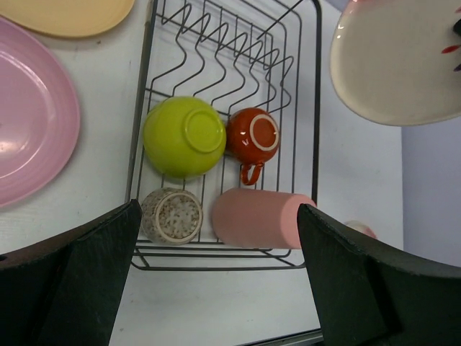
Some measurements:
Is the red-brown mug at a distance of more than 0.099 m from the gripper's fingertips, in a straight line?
yes
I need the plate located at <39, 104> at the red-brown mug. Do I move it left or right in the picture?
right
